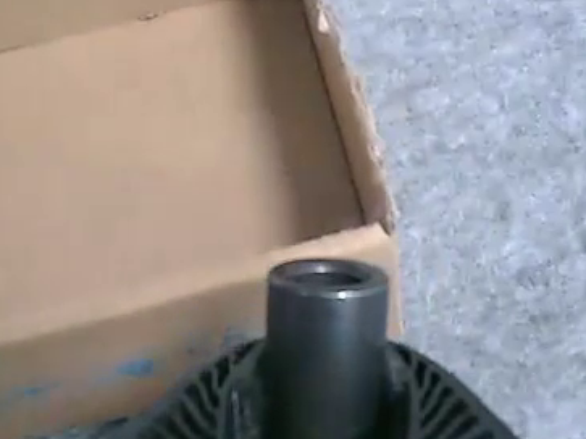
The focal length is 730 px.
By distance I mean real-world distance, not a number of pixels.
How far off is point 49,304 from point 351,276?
4.59 inches

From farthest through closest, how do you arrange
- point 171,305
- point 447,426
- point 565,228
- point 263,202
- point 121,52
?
point 121,52
point 263,202
point 565,228
point 171,305
point 447,426

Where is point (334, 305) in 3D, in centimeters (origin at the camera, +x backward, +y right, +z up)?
(-10.9, 0.6, -1.3)

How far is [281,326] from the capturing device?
0.372 feet

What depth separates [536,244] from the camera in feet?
0.627

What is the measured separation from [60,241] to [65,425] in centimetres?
5.8

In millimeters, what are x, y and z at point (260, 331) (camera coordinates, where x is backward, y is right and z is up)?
(-162, -7, -25)

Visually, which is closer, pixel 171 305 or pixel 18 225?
pixel 171 305

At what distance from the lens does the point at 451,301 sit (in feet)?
0.612

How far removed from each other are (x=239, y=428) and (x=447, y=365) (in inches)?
3.18

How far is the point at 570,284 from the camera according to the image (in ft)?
0.600

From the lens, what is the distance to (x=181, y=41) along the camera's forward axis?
258 millimetres

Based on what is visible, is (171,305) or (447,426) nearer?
(447,426)

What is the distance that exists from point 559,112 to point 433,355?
3.46 inches

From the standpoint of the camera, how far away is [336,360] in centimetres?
11.1

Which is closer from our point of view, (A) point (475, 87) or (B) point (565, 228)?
(B) point (565, 228)

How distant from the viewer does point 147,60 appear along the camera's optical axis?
0.837ft

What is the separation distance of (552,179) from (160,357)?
0.384 ft

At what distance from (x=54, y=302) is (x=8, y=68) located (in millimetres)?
99

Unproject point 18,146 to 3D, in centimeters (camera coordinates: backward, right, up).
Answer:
(-24.3, -8.7, 2.3)

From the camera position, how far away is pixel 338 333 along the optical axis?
0.362ft

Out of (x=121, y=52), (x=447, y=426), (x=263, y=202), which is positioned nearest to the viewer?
(x=447, y=426)

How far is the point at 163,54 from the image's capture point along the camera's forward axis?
25.6 cm
